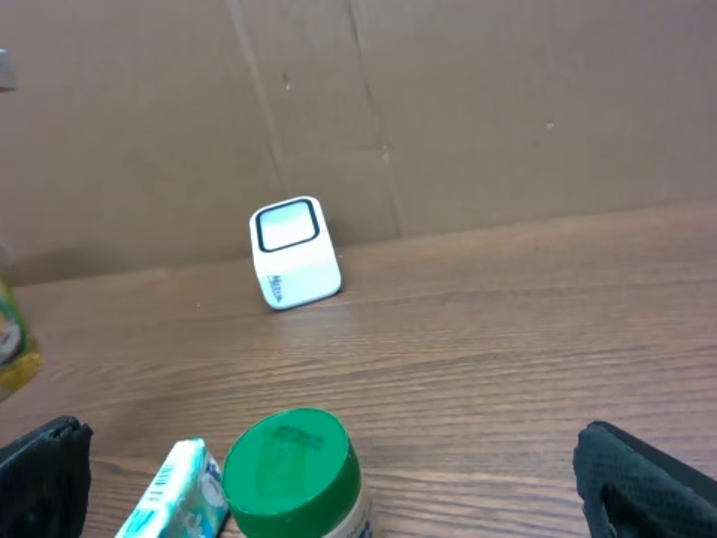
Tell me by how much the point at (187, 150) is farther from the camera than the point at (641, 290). 0.253 meters
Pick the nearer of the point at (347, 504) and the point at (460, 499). The point at (347, 504)
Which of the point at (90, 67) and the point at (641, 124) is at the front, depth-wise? The point at (641, 124)
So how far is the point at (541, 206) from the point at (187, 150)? 0.482 meters
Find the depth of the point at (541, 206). 0.594 meters
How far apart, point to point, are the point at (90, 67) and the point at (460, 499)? 0.703 meters
